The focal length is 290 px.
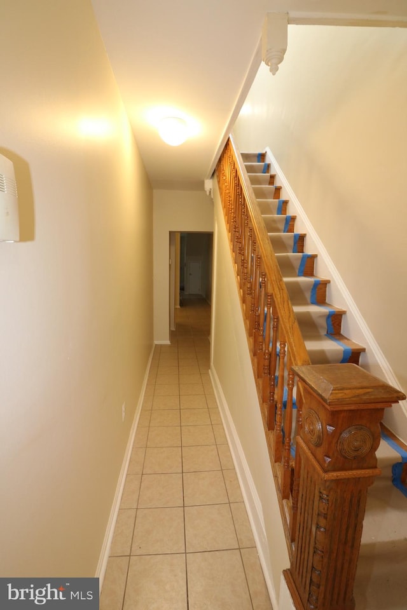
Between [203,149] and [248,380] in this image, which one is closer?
[248,380]

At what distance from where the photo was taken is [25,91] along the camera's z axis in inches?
29.8

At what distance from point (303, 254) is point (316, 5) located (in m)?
1.79

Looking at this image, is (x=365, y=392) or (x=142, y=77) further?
(x=142, y=77)

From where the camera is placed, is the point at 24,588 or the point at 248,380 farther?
the point at 248,380

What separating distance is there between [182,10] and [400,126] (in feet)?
4.54

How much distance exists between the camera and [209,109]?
2.21 meters

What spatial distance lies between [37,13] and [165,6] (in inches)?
27.6

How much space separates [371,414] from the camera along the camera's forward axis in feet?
2.88

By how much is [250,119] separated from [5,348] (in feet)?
17.3

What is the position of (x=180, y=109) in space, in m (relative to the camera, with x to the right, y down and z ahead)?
(-0.18, -1.48, 2.22)

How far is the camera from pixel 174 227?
5.15 m

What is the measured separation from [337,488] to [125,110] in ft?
8.52

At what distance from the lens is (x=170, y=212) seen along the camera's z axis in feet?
16.7

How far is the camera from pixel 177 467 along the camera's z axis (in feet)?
7.99

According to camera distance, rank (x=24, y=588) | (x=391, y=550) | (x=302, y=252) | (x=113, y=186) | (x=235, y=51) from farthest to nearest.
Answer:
(x=302, y=252) → (x=113, y=186) → (x=235, y=51) → (x=391, y=550) → (x=24, y=588)

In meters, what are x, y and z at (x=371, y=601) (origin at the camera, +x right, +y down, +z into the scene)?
(0.68, 1.20, 1.18)

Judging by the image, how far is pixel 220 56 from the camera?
5.27 ft

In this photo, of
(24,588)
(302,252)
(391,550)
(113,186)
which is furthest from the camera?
(302,252)

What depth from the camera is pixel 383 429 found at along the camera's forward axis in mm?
1808

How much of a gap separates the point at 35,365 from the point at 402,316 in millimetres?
1937

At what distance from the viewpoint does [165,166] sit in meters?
3.66

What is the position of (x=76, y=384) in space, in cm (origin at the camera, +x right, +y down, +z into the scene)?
(-53, 33, 122)
